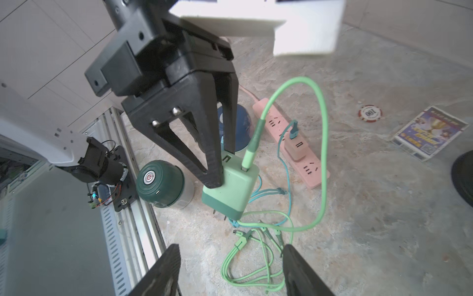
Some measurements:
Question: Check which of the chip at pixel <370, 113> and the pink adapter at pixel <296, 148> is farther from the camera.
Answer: the chip

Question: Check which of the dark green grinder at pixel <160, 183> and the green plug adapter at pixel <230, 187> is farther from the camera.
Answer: the dark green grinder

